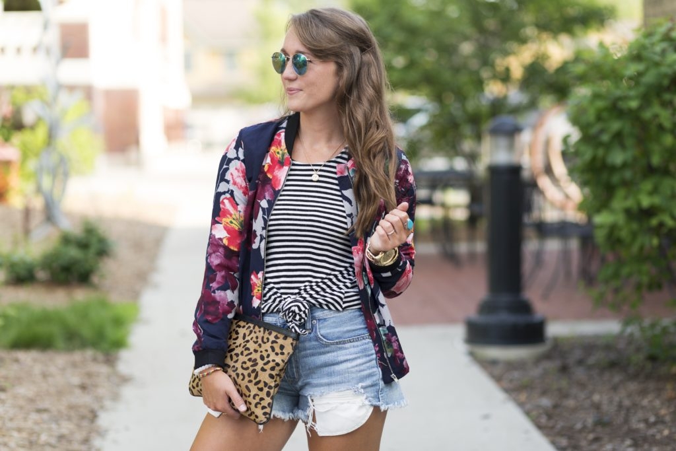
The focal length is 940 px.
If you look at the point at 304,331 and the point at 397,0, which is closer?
the point at 304,331

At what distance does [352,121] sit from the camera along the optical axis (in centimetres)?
263

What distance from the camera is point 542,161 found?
13039mm

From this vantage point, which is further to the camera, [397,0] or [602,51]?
[397,0]

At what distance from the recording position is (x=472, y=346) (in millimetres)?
6465

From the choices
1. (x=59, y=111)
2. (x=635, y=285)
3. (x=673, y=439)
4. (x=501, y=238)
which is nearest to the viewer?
(x=673, y=439)

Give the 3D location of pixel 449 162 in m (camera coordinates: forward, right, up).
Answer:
(13.15, 1.56, 0.88)

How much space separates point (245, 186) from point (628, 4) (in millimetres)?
35153

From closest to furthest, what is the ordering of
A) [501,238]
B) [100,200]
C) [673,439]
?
[673,439], [501,238], [100,200]

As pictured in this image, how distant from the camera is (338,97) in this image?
8.73 ft

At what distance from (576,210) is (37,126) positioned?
388 inches

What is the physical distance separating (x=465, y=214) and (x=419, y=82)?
3.71 metres

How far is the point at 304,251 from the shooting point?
2559mm

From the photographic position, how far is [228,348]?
2.56 m

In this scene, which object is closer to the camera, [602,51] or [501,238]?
[602,51]

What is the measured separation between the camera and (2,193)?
44.4ft

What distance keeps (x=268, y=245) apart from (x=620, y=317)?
18.2 ft

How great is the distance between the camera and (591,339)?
6.73 m

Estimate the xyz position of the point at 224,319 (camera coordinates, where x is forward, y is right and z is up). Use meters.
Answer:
(2.53, -0.30, -0.25)

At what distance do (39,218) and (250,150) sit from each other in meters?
10.3

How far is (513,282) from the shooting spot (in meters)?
6.59

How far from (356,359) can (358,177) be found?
50 centimetres

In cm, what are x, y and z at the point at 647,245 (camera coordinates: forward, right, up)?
(505, 165, -11)
